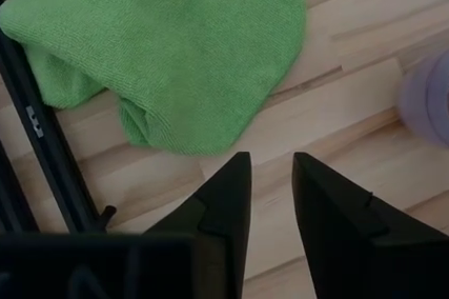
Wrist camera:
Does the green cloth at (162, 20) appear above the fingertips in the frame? Yes
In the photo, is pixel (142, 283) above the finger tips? No
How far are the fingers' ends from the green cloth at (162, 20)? About 8 inches
